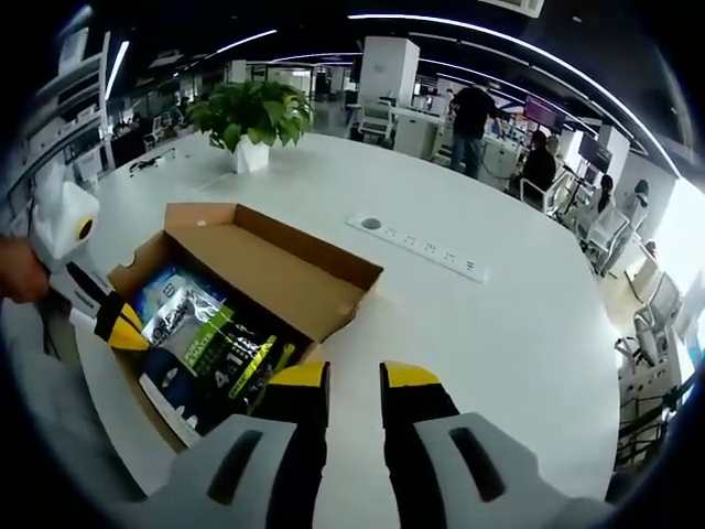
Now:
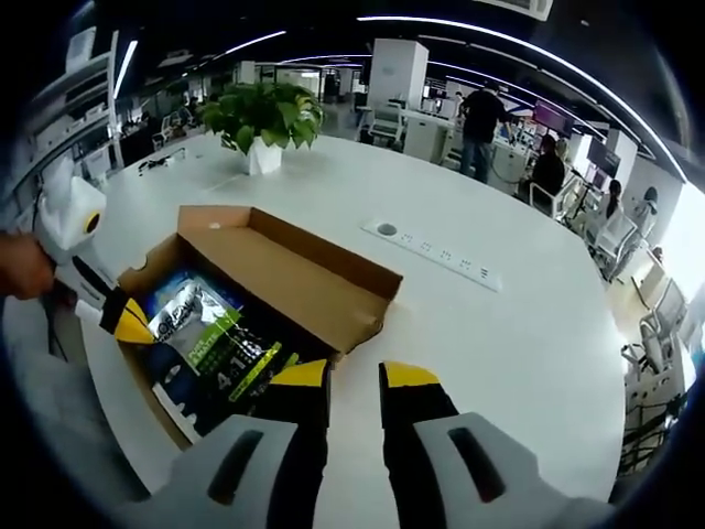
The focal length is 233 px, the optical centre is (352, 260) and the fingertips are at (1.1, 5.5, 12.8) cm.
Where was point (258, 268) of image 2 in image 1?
[241, 262]
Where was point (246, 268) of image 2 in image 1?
[229, 262]
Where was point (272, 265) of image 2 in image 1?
[256, 259]
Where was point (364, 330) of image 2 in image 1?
[341, 320]
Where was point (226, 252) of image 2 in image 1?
[212, 249]
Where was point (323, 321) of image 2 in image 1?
[305, 314]
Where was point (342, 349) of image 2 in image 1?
[316, 338]
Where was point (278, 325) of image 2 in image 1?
[259, 317]
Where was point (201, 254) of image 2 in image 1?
[187, 250]
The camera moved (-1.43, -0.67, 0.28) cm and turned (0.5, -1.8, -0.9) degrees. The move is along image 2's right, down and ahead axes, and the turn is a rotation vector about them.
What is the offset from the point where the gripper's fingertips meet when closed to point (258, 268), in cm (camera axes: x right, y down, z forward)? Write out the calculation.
Match in image 1: (241, 262)
Lens distortion: small
Corrected for the turn = (241, 262) rotated by (-0.5, 1.8, 0.9) degrees = (250, 262)
Disparity in x = 250 - 258 = -8 px, too small to triangulate
Depth ~ 26.7 cm
Right of the camera ~ -11.5 cm
Down from the camera ~ 1.0 cm
From the fingertips = (right, down, depth) - fingertips = (-11.5, 1.0, 26.7) - (1.1, 5.5, 12.8) = (-12.6, -4.5, 13.9) cm
If I closed now, would that point be between the fingertips? no
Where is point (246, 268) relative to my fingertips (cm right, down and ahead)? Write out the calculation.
Match in image 1: (229, 262)
Lens distortion: small
Corrected for the turn = (229, 262) rotated by (-0.5, 1.8, 0.9) degrees = (238, 262)
Disparity in x = 238 - 246 = -8 px, too small to triangulate
Depth ~ 25.4 cm
Right of the camera ~ -12.6 cm
Down from the camera ~ 0.9 cm
From the fingertips = (right, down, depth) - fingertips = (-12.6, 0.9, 25.4) - (1.1, 5.5, 12.8) = (-13.7, -4.6, 12.6) cm
If I closed now, would that point be between the fingertips? no
